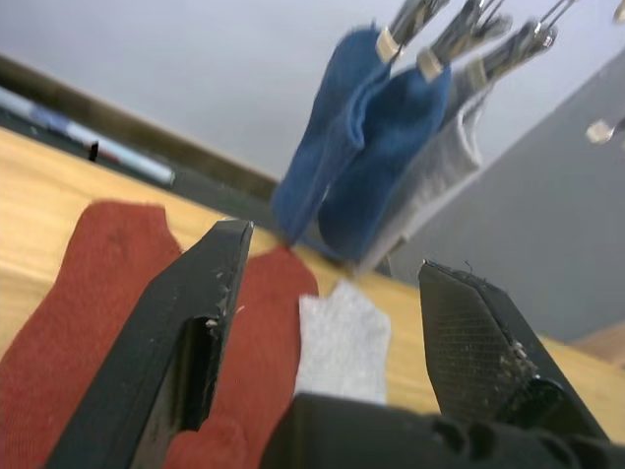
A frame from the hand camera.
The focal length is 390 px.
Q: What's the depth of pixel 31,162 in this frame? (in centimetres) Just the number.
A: 28.1
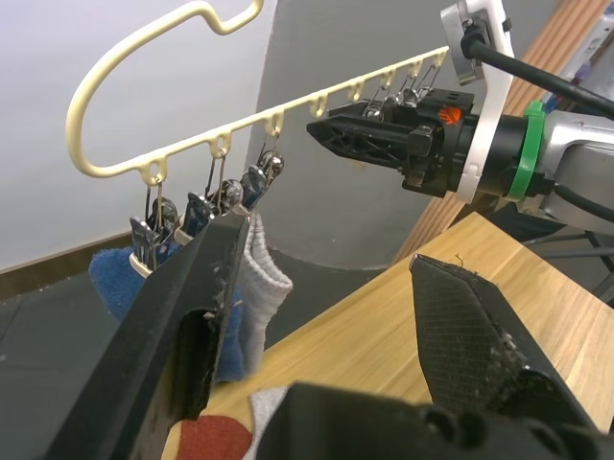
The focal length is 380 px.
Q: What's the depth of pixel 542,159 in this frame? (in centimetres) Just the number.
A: 21.3
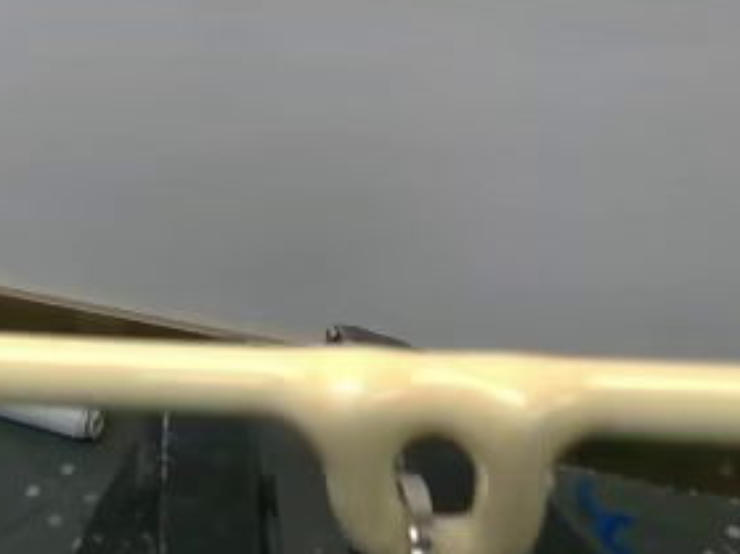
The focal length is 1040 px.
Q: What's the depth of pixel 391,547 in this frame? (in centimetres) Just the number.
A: 7.0
